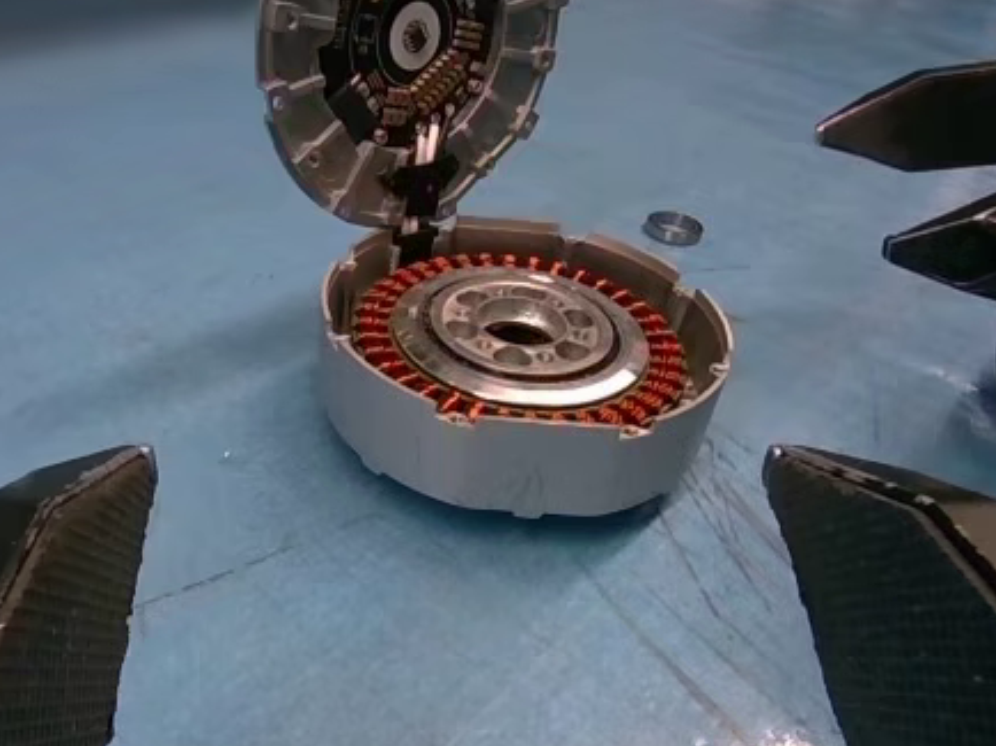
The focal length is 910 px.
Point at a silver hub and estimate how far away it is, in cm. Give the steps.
Pixel: (508, 336)
Edge pixels: (392, 320), (647, 356)
Apparent size = √((647 - 392)² + (356 - 320)²) = 258 px
Actual size ≈ 6.0 cm
Distance from the camera = focal length × actual size / apparent size = 910 × 6.0 / 258 = 21.2 cm
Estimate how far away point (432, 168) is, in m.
0.237
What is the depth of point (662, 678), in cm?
16.9
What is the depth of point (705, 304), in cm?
22.0
